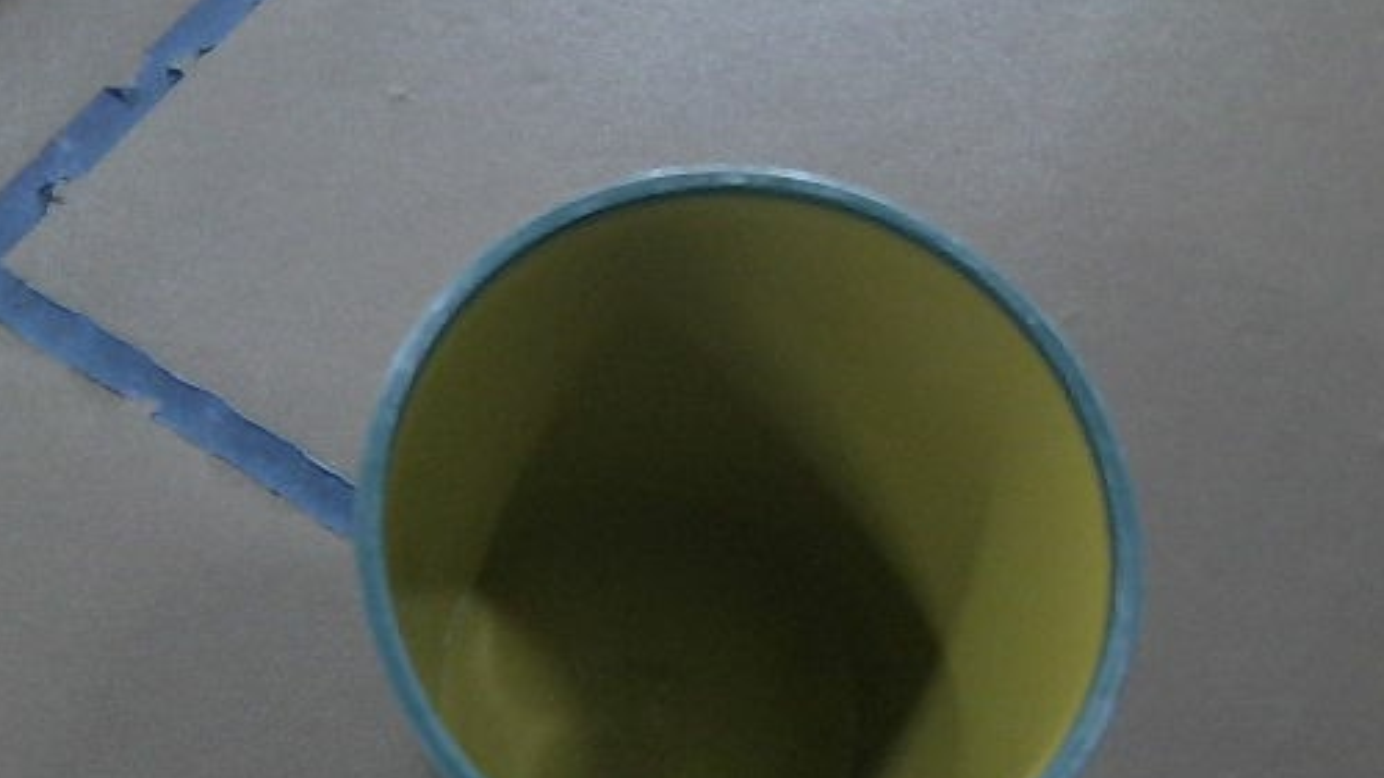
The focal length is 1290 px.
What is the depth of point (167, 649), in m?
0.21
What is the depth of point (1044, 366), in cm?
14.9
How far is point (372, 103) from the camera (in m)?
0.26
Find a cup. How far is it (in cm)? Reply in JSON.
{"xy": [745, 521], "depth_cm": 21.7}
